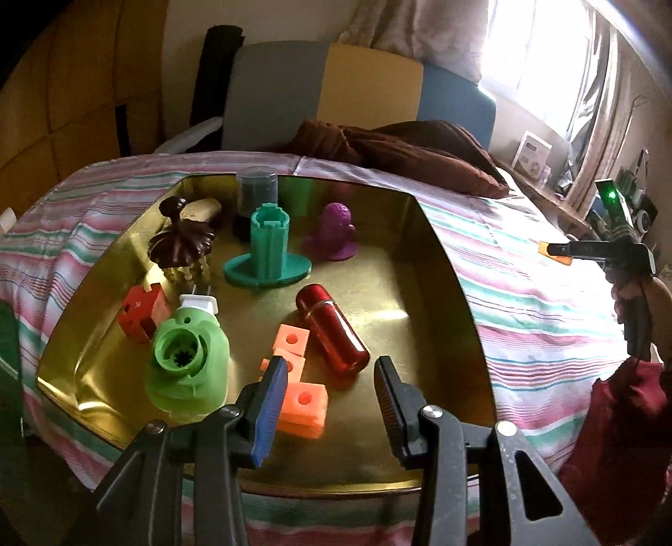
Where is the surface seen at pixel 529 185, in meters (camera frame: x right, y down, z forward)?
(0.876, -0.475, 0.822)

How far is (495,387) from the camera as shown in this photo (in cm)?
17.5

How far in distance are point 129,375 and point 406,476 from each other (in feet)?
0.67

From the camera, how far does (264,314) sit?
0.657ft

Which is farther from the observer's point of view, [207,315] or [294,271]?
[294,271]

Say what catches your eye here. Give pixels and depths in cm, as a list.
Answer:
- gold tray (441,269): 19.8 cm

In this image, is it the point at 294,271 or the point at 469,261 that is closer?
the point at 294,271

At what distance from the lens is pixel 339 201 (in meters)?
0.28

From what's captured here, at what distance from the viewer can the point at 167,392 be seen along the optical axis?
110 millimetres

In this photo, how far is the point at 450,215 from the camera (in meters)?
0.39

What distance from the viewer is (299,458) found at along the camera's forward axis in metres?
0.13

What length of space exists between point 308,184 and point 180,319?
0.659 ft

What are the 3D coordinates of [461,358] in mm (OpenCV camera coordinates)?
(87, 43, 153)

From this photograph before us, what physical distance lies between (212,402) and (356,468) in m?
0.09

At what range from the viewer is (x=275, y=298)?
212mm

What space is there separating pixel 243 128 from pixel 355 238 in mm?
885

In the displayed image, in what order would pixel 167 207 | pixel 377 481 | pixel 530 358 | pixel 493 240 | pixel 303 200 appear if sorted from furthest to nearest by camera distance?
pixel 493 240 > pixel 303 200 > pixel 530 358 > pixel 167 207 > pixel 377 481

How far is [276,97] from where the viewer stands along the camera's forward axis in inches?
29.96
